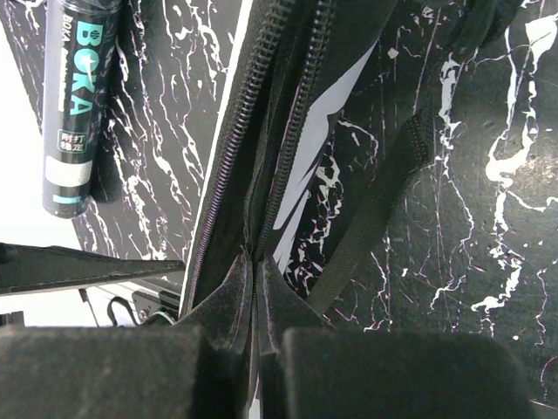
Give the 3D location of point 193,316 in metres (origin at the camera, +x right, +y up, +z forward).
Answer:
(-0.019, -0.024, 0.084)

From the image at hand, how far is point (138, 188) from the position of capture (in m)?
0.50

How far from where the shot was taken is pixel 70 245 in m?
0.72

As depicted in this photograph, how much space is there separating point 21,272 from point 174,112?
0.29 metres

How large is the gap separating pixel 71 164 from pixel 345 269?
382 mm

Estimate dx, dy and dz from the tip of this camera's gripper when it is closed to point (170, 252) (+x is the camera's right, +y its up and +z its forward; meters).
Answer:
(-0.140, -0.038, 0.361)

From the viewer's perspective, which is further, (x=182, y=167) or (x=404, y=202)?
(x=182, y=167)

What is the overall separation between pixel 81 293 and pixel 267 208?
2.526 ft

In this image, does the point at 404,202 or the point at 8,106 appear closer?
the point at 404,202

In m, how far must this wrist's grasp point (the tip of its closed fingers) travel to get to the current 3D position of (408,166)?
0.17

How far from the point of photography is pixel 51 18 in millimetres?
360

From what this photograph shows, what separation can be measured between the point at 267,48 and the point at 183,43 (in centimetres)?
29.0

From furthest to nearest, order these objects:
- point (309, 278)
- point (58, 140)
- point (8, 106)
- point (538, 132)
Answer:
point (8, 106), point (58, 140), point (309, 278), point (538, 132)

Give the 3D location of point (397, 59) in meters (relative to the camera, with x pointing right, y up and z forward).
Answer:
(0.078, 0.099, 0.255)

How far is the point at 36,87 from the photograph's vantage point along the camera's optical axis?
0.57m

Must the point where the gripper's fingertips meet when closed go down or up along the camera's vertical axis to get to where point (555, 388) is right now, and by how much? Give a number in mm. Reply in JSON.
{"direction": "down", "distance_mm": 106}

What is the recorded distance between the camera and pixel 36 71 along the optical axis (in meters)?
0.55

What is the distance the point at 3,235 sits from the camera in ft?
2.05

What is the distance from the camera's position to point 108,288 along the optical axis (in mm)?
681

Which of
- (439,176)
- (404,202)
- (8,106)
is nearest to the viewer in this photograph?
(439,176)

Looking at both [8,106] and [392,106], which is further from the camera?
[8,106]

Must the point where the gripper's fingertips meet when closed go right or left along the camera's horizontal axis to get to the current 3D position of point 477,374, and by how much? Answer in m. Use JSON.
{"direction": "right", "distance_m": 0.026}

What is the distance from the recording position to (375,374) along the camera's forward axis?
0.03m

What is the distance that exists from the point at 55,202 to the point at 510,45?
565mm

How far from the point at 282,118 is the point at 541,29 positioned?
18.0cm

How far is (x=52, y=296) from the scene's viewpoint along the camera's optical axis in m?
0.71

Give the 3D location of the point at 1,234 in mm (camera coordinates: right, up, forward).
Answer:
(-482, -43, 623)
